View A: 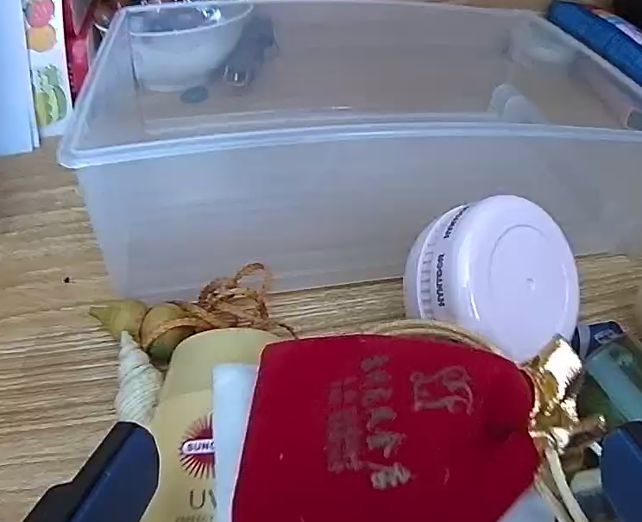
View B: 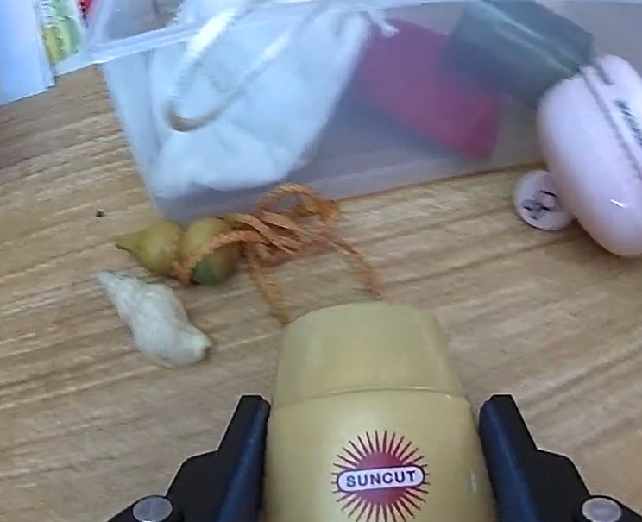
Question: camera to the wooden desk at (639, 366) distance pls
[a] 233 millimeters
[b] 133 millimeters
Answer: [b]

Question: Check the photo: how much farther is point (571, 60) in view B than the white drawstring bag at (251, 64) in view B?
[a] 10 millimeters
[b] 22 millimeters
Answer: [b]

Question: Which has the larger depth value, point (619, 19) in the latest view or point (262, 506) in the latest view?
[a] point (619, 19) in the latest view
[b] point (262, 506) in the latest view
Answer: [a]

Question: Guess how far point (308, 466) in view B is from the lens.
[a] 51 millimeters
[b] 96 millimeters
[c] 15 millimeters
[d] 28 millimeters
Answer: [b]

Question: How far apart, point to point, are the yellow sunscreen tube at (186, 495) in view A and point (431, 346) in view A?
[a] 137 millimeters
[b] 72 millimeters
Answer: [b]

